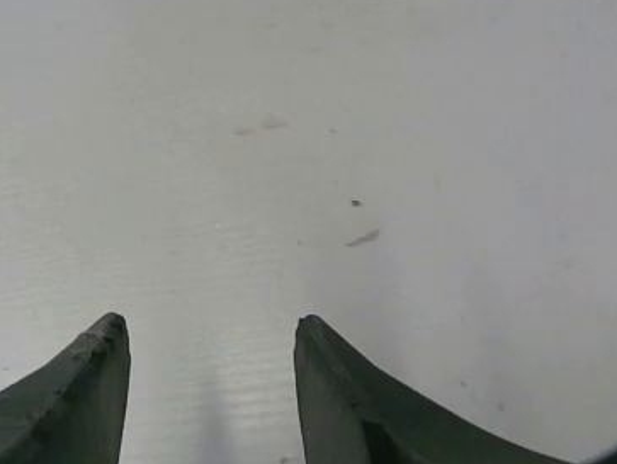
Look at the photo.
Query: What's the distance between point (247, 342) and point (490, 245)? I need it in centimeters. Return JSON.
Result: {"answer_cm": 11.0}
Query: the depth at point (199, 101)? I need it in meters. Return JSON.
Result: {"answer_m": 0.308}
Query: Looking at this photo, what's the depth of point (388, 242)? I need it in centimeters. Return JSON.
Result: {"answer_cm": 28.9}
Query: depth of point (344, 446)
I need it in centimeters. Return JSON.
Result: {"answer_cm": 9.5}
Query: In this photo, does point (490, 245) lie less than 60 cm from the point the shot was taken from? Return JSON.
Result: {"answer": true}
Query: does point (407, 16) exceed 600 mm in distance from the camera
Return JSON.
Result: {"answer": false}
